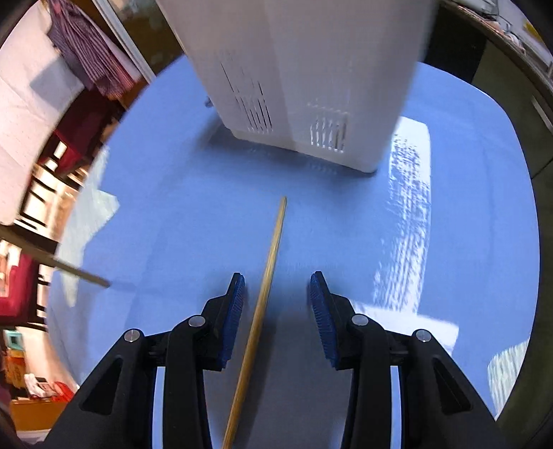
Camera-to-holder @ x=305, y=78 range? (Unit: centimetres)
It's roughly 9.6 cm from the lens.

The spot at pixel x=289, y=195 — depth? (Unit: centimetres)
Somewhere near 16.3 cm.

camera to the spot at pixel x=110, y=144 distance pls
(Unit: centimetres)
Its depth is about 24.7 cm.

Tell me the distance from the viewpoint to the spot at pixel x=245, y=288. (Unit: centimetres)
About 14.5 cm.

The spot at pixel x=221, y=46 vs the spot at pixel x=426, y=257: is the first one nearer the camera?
yep

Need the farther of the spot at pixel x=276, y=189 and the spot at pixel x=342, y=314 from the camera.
The spot at pixel x=276, y=189 is the farther one.

